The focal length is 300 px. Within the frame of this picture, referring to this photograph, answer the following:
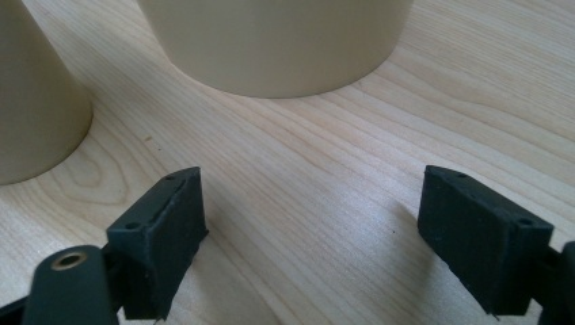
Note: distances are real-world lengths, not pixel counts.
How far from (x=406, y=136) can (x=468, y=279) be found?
66 mm

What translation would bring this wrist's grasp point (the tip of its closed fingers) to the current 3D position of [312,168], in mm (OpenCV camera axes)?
(1, -4, 2)

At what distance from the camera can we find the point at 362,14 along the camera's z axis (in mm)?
108

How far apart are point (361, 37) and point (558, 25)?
12.4 cm

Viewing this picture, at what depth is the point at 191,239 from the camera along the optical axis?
0.079 metres

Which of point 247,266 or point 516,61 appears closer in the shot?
point 247,266

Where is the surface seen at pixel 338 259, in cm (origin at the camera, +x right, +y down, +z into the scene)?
(1.7, 3.2, 9.7)

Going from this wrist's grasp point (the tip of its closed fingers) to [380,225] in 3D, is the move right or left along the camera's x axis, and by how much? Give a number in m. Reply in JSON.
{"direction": "right", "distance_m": 0.024}

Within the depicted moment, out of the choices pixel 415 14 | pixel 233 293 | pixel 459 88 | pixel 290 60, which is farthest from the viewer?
pixel 415 14

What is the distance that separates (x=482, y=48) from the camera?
0.487 feet

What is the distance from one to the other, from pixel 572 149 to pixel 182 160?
157 millimetres

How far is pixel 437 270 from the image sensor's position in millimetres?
95

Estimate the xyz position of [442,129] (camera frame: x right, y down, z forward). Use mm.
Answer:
(65, -14, 123)

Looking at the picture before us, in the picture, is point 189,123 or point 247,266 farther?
point 189,123

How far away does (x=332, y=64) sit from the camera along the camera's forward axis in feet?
0.398

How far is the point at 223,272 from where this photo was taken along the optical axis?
0.311 ft

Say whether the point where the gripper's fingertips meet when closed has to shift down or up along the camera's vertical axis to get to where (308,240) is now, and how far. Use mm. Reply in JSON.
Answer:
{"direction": "down", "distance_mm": 20}

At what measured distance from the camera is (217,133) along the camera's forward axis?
122 millimetres

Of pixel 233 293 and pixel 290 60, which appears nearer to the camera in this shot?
pixel 233 293

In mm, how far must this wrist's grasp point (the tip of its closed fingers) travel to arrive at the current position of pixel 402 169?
36

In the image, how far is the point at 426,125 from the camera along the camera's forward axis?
125mm

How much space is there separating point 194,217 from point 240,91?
0.068 m

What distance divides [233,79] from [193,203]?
6.4 cm

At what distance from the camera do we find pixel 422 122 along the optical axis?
12.5 centimetres

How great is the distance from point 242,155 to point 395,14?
0.285ft

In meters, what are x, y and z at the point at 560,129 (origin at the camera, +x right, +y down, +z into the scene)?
(0.115, -0.014, 0.123)

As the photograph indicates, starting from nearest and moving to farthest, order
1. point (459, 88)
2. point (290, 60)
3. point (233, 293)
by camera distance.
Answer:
point (233, 293) → point (290, 60) → point (459, 88)
